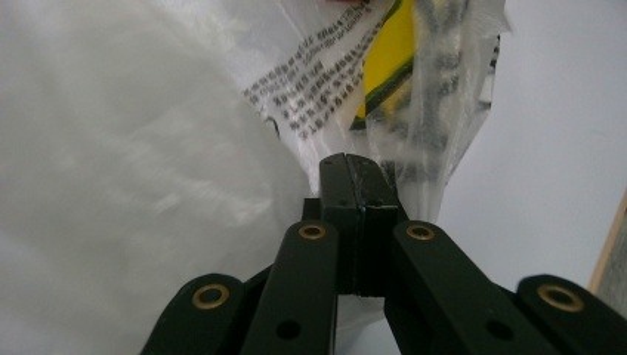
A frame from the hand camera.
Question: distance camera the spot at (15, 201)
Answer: 99 millimeters or so.

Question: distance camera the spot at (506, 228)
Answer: 128 millimeters or so.

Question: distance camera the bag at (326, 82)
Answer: 122 millimeters or so.

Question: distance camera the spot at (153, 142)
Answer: 113 millimeters or so.

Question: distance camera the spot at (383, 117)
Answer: 105 millimeters or so.

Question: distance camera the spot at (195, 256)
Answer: 92 millimeters or so.

